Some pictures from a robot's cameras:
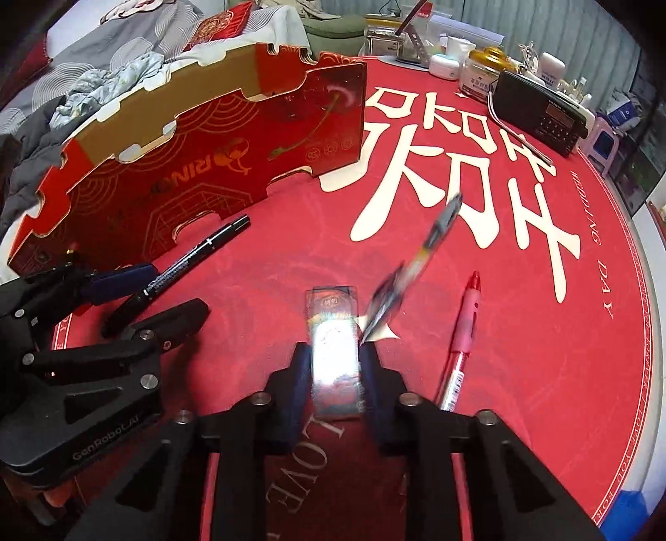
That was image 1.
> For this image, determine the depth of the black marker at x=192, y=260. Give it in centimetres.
14.8 centimeters.
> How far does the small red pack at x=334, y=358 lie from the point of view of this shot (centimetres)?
11.7 centimeters.
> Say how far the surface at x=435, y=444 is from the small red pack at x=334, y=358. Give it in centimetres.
6.7 centimeters.
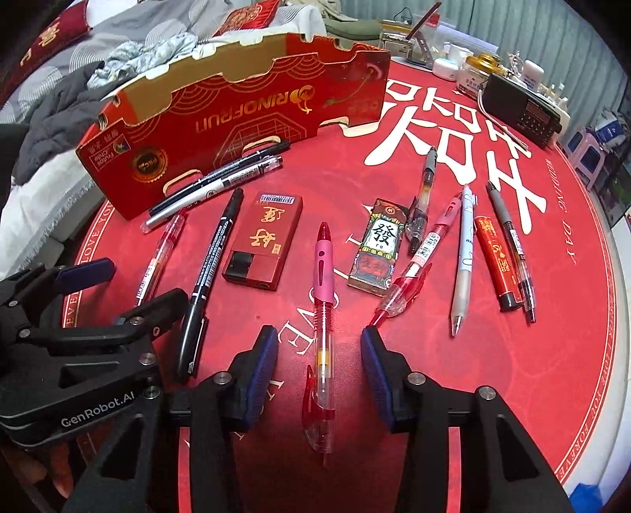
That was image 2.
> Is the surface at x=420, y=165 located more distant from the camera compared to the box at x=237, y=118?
Yes.
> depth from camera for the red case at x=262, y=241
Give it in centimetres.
14.3 centimeters.
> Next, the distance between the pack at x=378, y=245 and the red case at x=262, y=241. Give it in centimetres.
6.9 centimeters.
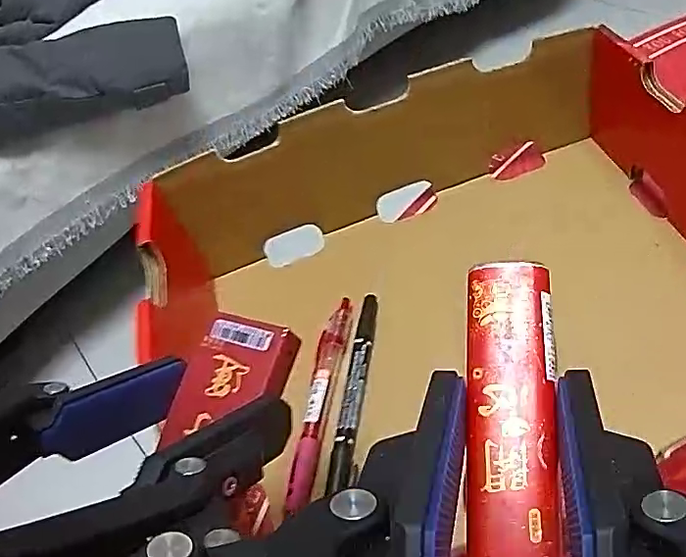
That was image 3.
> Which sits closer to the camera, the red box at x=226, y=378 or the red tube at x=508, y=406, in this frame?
The red tube.
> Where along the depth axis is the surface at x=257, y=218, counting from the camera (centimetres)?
37.0 centimeters.
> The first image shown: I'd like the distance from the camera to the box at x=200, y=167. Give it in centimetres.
12.7 centimeters.
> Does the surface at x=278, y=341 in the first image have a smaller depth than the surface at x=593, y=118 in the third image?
Yes.
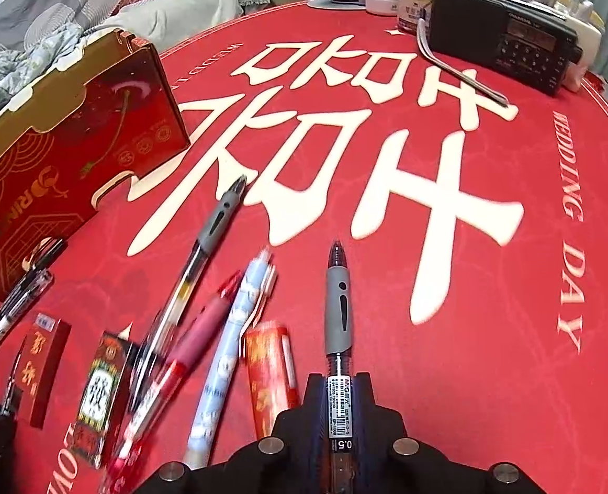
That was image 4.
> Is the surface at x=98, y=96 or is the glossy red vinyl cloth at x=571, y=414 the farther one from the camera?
The surface at x=98, y=96.
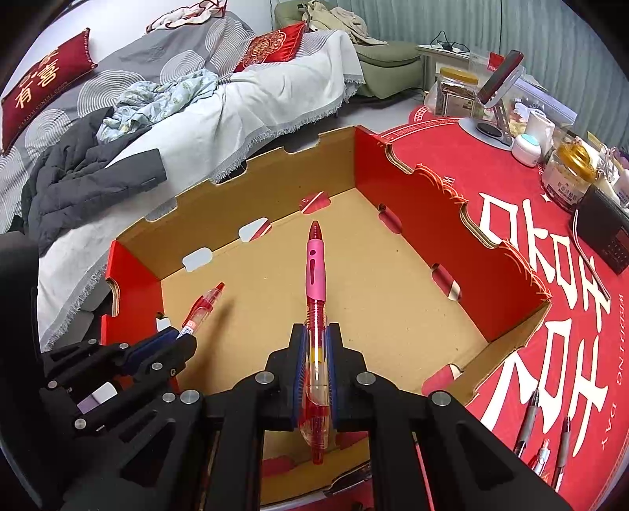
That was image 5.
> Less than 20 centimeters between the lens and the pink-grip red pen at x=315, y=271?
Yes.
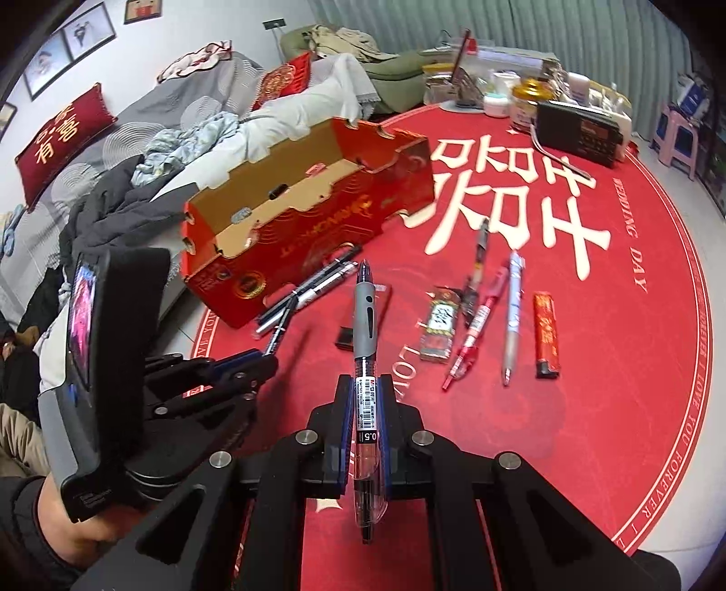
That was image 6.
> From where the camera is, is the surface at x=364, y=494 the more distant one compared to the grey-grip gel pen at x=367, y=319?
No.
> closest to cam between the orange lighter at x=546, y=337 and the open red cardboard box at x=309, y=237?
The orange lighter.
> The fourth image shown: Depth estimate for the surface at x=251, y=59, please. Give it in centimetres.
31.7 centimeters.
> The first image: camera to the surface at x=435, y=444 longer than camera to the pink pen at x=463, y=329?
No.
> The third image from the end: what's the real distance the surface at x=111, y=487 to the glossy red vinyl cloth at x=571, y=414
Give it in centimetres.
21.5 centimeters.
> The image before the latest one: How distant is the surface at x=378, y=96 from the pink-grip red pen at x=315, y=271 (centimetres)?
167.1 centimeters.
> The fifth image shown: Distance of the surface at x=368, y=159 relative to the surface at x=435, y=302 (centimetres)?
15.8 centimeters.
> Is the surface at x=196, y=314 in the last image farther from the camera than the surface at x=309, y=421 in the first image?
Yes.
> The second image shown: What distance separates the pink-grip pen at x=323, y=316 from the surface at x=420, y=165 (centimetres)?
17.0 centimeters.
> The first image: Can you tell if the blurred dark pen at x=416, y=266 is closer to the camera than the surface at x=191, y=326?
No.
